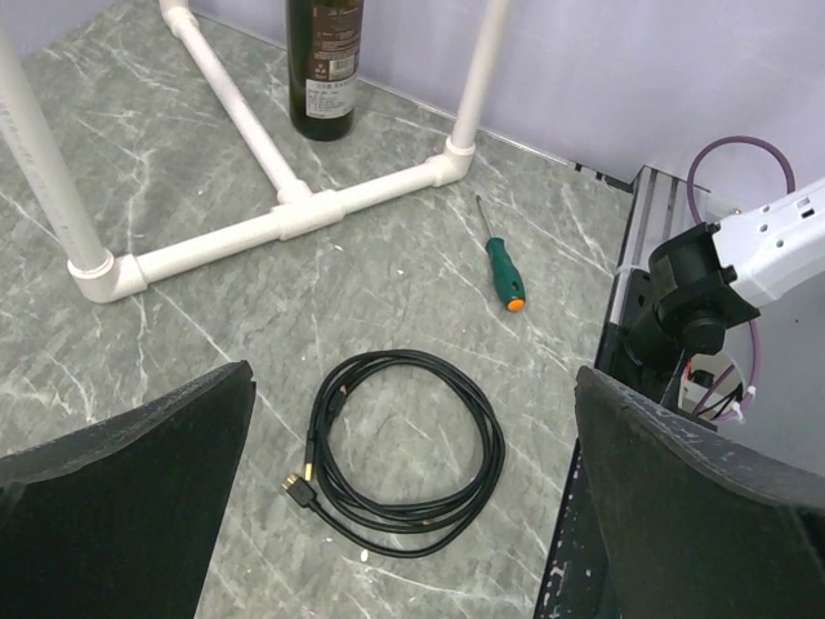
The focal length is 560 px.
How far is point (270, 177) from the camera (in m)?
0.567
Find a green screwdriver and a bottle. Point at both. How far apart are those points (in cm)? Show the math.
Green screwdriver: at (507, 276), depth ~ 55.3 cm
Bottle: at (313, 26), depth ~ 52.2 cm
Gap in the image plane ~ 29.9 cm
Depth gap = 55.3 - 52.2 = 3.1 cm
Distance = sqrt(gap in the image plane**2 + depth gap**2) = sqrt(29.9**2 + 3.1**2) = 30.1 cm
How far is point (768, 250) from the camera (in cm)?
40.5
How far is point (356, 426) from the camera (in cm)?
46.4
